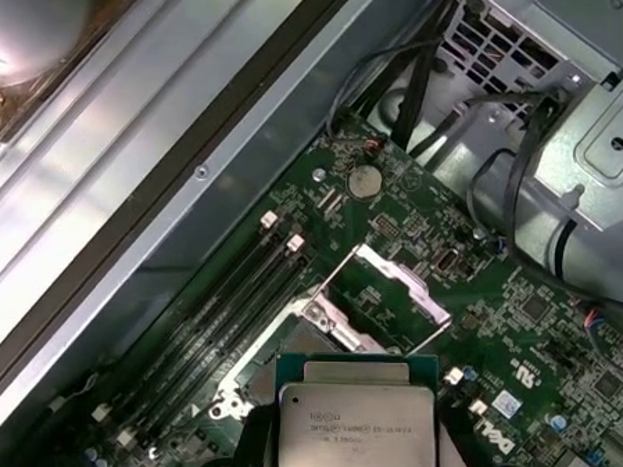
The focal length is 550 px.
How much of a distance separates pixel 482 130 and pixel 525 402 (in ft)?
0.536

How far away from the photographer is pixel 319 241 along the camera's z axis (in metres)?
0.331

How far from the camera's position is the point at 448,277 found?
1.073 ft

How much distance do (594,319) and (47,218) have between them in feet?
1.125

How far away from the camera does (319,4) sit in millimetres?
185

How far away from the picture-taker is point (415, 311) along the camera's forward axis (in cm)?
32.7

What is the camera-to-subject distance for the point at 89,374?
31.1cm

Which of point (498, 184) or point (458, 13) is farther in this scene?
point (498, 184)

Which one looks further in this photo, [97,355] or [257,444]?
[97,355]

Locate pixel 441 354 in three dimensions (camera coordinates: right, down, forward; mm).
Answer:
(76, 70, 325)

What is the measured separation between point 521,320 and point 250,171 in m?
0.182

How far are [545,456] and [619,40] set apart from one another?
0.226 meters

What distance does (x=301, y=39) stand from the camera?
185 millimetres

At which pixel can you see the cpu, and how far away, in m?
[354, 456], 0.149 m

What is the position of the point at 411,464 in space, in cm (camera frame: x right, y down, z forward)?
(2.6, 6.1, 14.8)

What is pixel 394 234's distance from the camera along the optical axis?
1.080 feet

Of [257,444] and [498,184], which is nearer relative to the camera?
[257,444]

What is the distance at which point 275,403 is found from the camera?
0.151 metres
